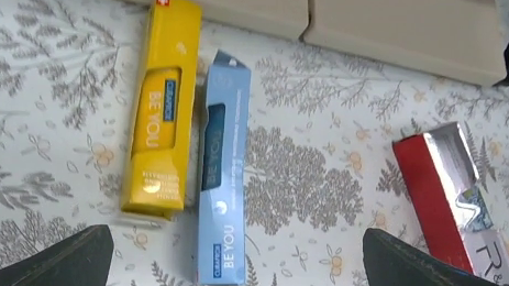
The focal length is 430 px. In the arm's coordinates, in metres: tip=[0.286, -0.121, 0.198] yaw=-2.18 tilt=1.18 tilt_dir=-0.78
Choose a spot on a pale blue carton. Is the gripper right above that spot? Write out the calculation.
Pale blue carton: at (220, 231)
Going straight down, the gripper lands at: (142, 270)
Gap right in the picture ≈ 0.043 m
Gap up in the picture ≈ 0.025 m
Picture right, in the arm's axes = (cos(yaw), sin(yaw)) = (cos(-2.18), sin(-2.18)) = (-0.572, -0.820)
Picture up, in the arm's axes = (-sin(yaw), cos(yaw)) = (0.820, -0.572)
Move = gap right × picture right + gap up × picture up = 0.043 × (-0.572, -0.820) + 0.025 × (0.820, -0.572) = (-0.004, -0.050) m
Goal = tip + move = (0.286, -0.121) + (-0.004, -0.050) = (0.282, -0.171) m
Length of the move = √((-0.004)² + (-0.050)²) = 0.050 m
Lined up (within 0.02 m)? 0.050 ≥ 0.02, so no
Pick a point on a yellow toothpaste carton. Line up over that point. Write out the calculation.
Yellow toothpaste carton: at (162, 112)
Going straight down, the gripper lands at: (142, 270)
Gap right in the picture ≈ 0.001 m
Gap up in the picture ≈ 0.109 m
Picture right, in the arm's axes = (cos(yaw), sin(yaw)) = (cos(-2.18), sin(-2.18)) = (-0.572, -0.820)
Picture up, in the arm's axes = (-sin(yaw), cos(yaw)) = (0.820, -0.572)
Move = gap right × picture right + gap up × picture up = 0.001 × (-0.572, -0.820) + 0.109 × (0.820, -0.572) = (0.089, -0.063) m
Goal = tip + move = (0.286, -0.121) + (0.089, -0.063) = (0.375, -0.184) m
Length of the move = √(0.089² + (-0.063)²) = 0.109 m
Lined up before the move (within 0.02 m)? 0.109 ≥ 0.02, so no
